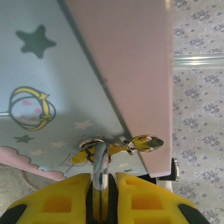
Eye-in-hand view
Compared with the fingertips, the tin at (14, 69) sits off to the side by 2.1 cm to the left.
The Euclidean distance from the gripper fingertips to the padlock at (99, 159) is 2.6 cm.
